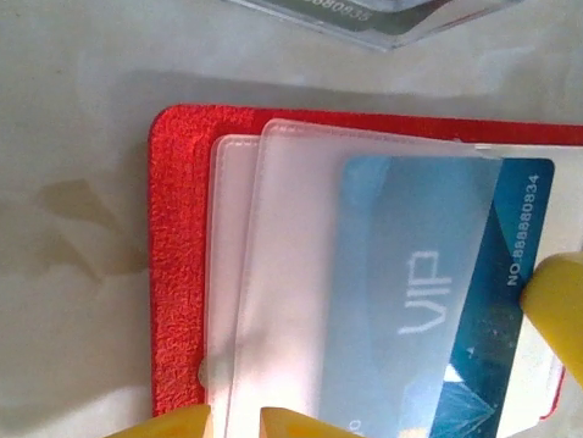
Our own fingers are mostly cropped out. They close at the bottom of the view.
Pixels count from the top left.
Operator: Gripper-frame vertical error to the blue plastic card at x=521, y=227, in metres?
Robot: up by 0.027
Operator: Does the TCP fall short of the blue plastic card at x=521, y=227 after 0.02 metres along its heading? (Y/N)
Robot: Y
Operator: Check whether the red folding card holder at x=173, y=264 lies right of the TCP. (Y/N)
Robot: N
Operator: Is the blue plastic card at x=521, y=227 leftward or rightward of the gripper?
Robot: right
Operator: Along the gripper frame's vertical axis, how far is the red folding card holder at x=173, y=264 from where the gripper points, in metres?
Robot: up by 0.029
